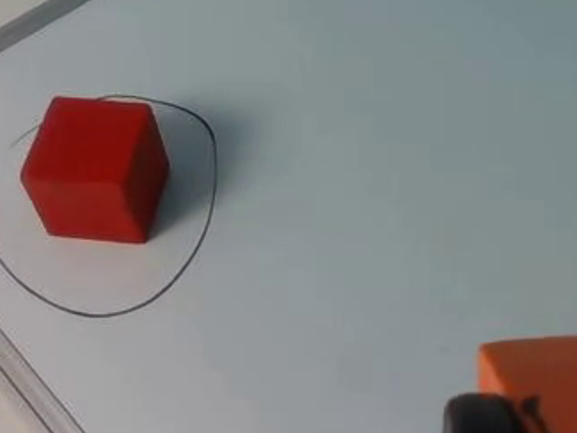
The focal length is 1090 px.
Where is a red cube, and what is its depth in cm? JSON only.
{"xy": [93, 174], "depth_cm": 49.0}
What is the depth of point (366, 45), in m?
0.607
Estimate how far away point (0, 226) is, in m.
0.542
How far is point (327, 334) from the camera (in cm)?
49.3
